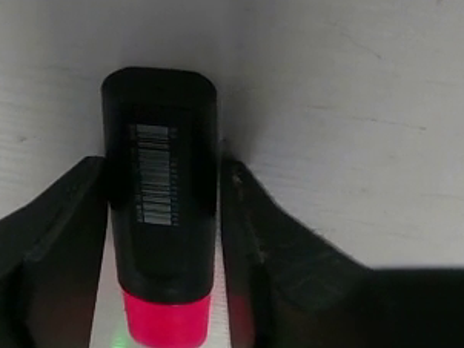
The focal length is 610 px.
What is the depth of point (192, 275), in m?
0.158
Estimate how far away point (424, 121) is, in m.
0.130
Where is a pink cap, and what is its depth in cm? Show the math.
Location: (172, 328)
Edges: (128, 320), (208, 325)
Size in the image = √((208 - 128)² + (325 - 320)²) = 80 px
Physical size ≈ 2.3 cm
Distance from the camera = focal length · physical size / size in the image = 610 · 2.3 / 80 = 17.5 cm
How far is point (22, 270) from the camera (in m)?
0.080
